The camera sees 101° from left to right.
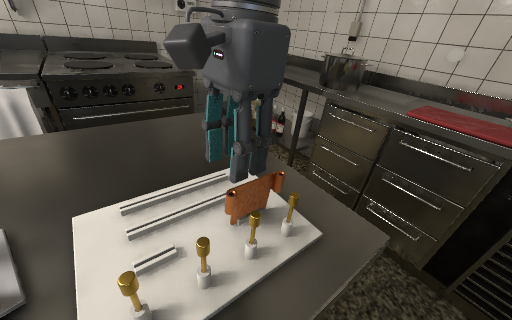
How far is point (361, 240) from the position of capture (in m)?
0.356

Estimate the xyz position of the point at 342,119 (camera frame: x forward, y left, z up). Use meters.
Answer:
(1.266, -0.520, 0.243)

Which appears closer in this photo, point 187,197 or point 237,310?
point 237,310

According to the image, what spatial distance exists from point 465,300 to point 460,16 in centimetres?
154.9

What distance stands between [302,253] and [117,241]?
0.890ft

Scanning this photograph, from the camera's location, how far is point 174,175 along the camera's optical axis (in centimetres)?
45.6

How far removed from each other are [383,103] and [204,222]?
1.245 m

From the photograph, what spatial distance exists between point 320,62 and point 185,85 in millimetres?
1228

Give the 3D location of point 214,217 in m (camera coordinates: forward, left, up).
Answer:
(0.355, 0.070, -0.097)

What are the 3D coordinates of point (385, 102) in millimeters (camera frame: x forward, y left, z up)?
(1218, -749, 333)

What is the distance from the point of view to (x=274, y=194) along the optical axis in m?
0.420

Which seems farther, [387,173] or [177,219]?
[387,173]

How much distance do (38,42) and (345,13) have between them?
2.372 meters

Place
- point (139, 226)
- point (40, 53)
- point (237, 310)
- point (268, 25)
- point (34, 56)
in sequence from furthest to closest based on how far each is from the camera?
1. point (40, 53)
2. point (34, 56)
3. point (139, 226)
4. point (237, 310)
5. point (268, 25)

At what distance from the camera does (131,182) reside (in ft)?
1.389

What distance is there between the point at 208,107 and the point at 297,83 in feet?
4.554

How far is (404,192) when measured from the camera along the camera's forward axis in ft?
3.708

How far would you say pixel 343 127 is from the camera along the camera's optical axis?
131.7cm

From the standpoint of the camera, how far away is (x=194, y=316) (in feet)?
0.763

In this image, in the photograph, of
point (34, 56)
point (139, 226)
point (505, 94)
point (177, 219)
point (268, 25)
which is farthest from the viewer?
point (34, 56)

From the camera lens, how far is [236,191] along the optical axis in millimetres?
289

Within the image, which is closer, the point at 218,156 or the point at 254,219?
the point at 254,219

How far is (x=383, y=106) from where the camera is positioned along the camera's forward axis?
3.727 ft
